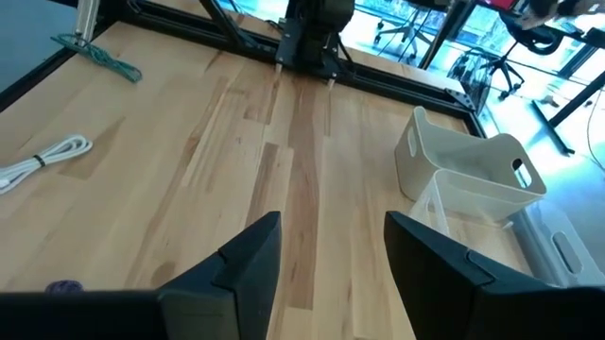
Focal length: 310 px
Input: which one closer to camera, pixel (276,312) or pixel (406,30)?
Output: pixel (276,312)
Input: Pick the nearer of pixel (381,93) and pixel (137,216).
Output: pixel (137,216)
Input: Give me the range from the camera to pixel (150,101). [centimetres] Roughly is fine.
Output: 45
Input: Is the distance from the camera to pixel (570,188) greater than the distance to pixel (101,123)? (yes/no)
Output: Yes.
